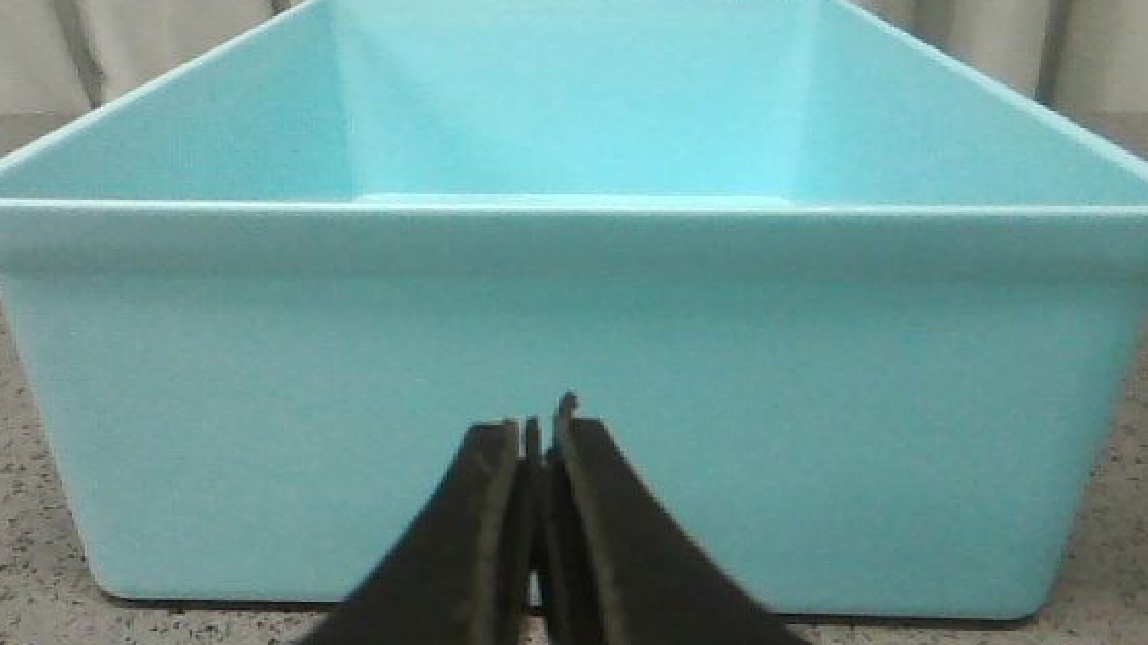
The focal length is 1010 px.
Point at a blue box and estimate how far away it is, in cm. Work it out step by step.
Position in the image: (841, 279)
Edge pixels: (0, 283), (1146, 311)
Span in the image = sqrt((1146 - 0)**2 + (311 - 283)**2) = 1146 px
Physical span ~ 21.7 cm
Distance from the camera = focal length * physical span / span in the image = 1010 * 21.7 / 1146 = 19.1 cm
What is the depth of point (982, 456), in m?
0.203
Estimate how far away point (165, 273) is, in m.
0.193
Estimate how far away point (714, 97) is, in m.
0.485
